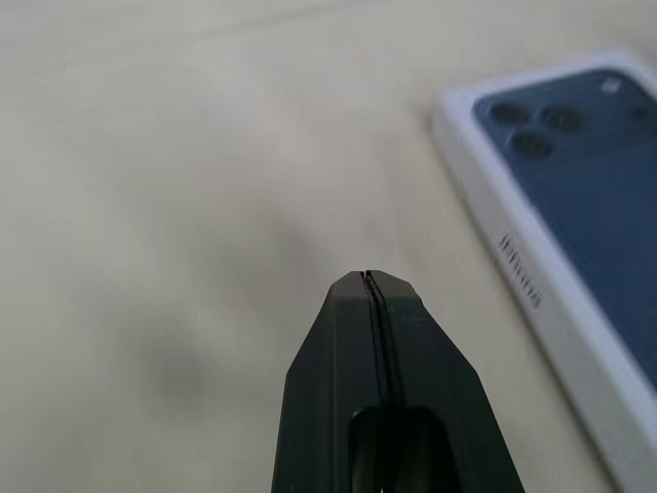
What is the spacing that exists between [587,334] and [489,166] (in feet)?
0.208

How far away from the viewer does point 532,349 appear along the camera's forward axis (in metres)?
0.125

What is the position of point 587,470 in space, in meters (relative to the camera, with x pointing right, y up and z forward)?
(0.070, -0.060, 0.108)

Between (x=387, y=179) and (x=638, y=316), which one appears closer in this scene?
(x=638, y=316)

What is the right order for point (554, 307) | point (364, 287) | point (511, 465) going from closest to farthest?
1. point (511, 465)
2. point (364, 287)
3. point (554, 307)

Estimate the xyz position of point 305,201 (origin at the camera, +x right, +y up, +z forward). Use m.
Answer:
(-0.009, 0.018, 0.150)

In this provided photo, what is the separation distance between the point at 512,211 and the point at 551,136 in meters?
0.037

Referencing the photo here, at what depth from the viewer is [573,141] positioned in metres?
0.143

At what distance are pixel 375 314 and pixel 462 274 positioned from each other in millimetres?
76

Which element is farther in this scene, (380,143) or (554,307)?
(380,143)

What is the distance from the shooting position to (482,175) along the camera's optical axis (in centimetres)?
14.4

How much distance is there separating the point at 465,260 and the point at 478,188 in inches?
1.10

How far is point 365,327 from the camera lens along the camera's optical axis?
69mm

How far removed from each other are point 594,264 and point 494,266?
0.032m

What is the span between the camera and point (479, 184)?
0.147 m

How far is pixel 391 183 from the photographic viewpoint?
15.6 cm

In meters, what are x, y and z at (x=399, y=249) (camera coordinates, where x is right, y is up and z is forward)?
(0.025, 0.000, 0.142)

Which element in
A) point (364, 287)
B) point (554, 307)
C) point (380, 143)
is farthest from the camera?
point (380, 143)

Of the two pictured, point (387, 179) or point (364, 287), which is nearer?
point (364, 287)

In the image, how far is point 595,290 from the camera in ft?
0.371

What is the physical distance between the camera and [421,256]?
5.56 inches

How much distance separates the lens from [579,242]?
0.397 ft
